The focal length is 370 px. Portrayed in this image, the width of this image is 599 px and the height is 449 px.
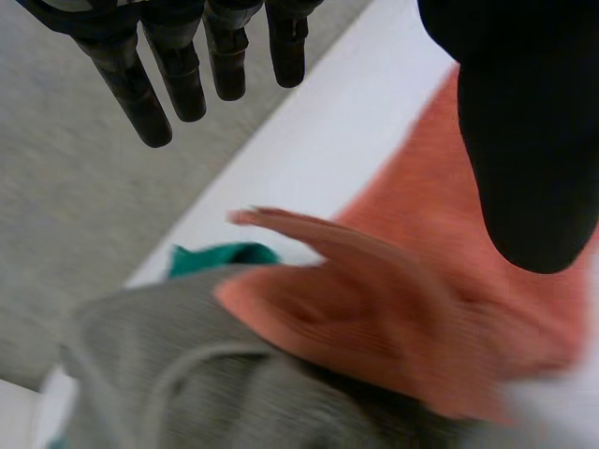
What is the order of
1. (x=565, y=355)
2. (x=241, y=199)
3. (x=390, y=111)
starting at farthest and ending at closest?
(x=241, y=199) → (x=390, y=111) → (x=565, y=355)

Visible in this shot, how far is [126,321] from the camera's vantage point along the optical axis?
0.273 meters

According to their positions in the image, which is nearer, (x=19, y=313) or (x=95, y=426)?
(x=95, y=426)

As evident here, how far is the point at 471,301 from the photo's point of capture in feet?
0.696

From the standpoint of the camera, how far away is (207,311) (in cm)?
24.9

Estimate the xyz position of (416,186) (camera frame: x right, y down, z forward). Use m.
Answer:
(0.096, -0.034, 0.303)

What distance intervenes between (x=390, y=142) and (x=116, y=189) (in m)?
0.448

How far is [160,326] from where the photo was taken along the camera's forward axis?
246 mm

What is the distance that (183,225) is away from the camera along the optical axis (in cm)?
61.8

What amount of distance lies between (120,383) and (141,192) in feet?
1.399

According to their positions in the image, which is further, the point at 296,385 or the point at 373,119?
the point at 373,119

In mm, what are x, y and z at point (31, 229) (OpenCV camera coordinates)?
(-402, 3, 544)

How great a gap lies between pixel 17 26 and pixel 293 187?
0.431m

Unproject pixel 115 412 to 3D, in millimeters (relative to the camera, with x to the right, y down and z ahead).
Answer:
(-126, 126, 247)

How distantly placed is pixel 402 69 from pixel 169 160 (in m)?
0.397

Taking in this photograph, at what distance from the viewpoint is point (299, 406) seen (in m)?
0.138

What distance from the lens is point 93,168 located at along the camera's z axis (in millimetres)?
569

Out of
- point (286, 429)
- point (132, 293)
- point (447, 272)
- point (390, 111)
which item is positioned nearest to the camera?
point (286, 429)

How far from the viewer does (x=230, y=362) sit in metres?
0.207

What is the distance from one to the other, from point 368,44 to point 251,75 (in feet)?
0.695

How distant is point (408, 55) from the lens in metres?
0.471

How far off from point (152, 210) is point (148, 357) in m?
0.443

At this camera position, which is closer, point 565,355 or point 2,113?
point 565,355
